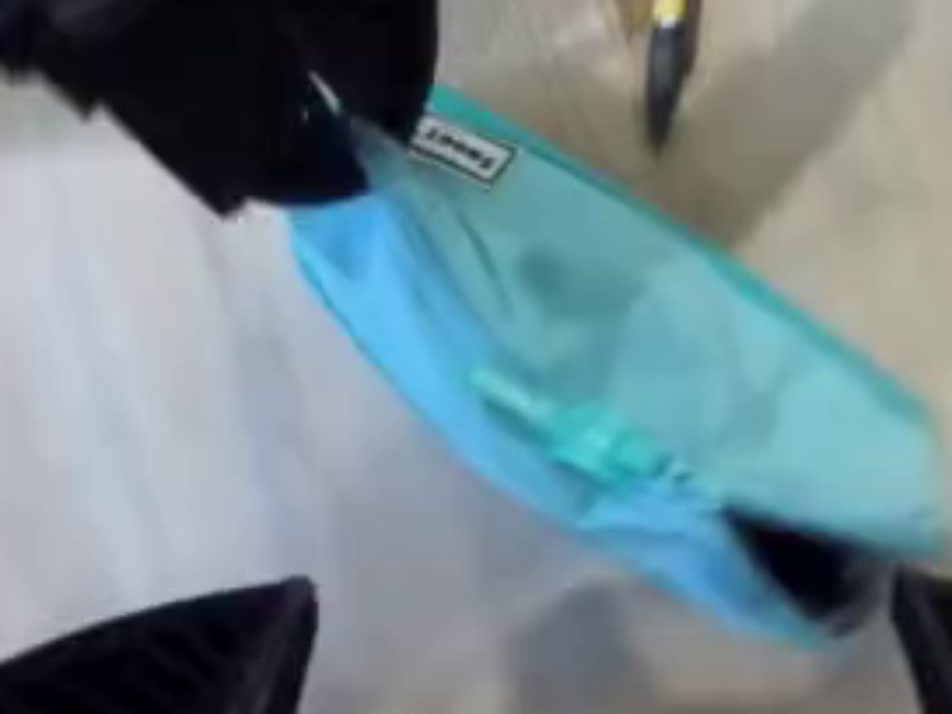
The bag at pixel (649, 397): how long in inches? Leave out the unit.
7.2
Quick one: is the bag at pixel (649, 397) under 8 in wide? Yes or no?
Yes.
